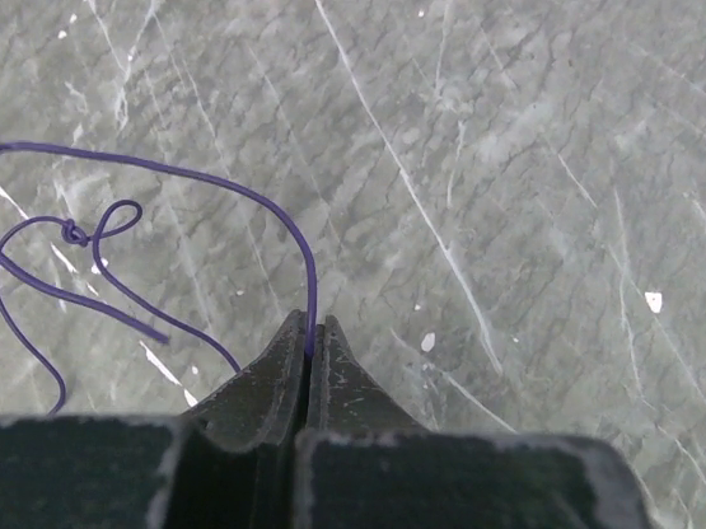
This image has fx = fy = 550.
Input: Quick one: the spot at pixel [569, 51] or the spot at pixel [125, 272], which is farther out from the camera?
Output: Farther: the spot at pixel [569, 51]
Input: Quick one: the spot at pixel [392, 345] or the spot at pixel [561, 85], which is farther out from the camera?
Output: Farther: the spot at pixel [561, 85]
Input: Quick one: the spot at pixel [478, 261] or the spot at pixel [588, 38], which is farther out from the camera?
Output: Farther: the spot at pixel [588, 38]
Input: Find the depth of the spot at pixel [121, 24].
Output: The camera is 266 mm from the spot at pixel [121, 24].
